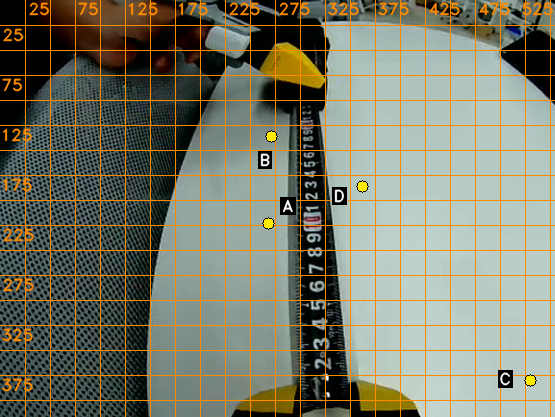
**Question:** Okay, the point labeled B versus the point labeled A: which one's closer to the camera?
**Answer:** The point labeled A.

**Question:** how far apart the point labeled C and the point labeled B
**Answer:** 277 mm.

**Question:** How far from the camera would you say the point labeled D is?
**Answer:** 180 mm.

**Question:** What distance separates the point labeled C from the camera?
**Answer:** 76 mm.

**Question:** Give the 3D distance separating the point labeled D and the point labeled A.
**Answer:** 71 mm.

